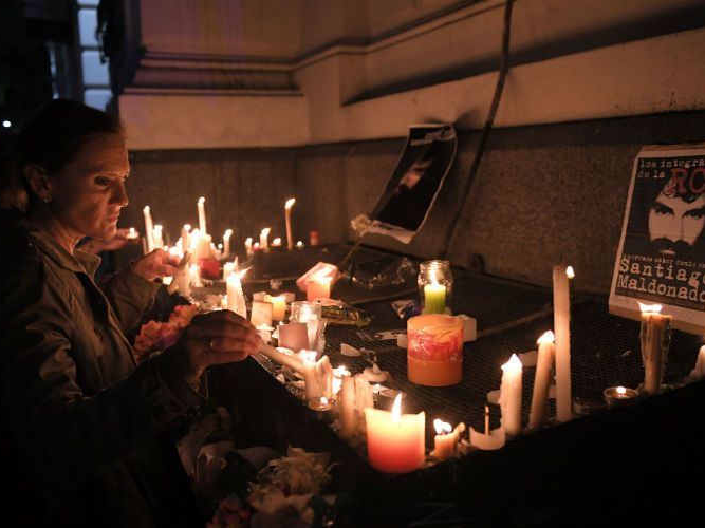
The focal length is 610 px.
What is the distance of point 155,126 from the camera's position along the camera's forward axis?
6268 millimetres

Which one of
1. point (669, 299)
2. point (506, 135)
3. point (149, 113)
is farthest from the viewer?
point (149, 113)

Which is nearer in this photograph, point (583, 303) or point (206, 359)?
point (206, 359)

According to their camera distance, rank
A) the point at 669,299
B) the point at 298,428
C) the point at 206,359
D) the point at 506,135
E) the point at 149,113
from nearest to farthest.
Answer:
1. the point at 206,359
2. the point at 298,428
3. the point at 669,299
4. the point at 506,135
5. the point at 149,113

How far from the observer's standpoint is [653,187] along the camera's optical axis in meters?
3.02

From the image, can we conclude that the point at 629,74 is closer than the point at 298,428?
No

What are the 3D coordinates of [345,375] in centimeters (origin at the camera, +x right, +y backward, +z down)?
(-3, -214, 39)

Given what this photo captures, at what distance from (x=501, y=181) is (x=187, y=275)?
7.03 ft

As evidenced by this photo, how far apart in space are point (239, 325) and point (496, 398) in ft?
3.22

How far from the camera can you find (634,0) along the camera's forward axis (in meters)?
3.37

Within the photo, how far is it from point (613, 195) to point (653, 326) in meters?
1.49

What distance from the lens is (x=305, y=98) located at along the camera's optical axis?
265 inches

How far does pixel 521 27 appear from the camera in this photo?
13.6 ft

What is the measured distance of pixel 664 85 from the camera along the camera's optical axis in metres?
3.01

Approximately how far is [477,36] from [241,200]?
3.21m

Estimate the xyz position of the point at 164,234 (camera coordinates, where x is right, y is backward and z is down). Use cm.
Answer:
(-186, -605, -29)

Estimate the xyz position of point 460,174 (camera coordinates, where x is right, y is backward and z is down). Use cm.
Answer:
(77, -438, -64)

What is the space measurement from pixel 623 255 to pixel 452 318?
1.31 meters

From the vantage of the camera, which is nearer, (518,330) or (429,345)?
(429,345)

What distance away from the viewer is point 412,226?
452 centimetres

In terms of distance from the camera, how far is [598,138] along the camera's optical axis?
11.1 ft

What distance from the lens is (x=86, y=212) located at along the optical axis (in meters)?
2.28

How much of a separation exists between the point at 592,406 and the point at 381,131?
3.81 metres
